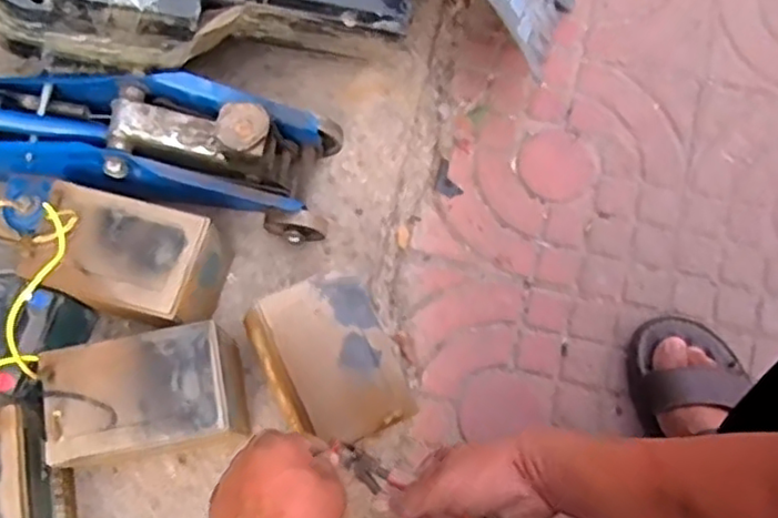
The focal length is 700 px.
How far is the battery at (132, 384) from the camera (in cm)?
63.7
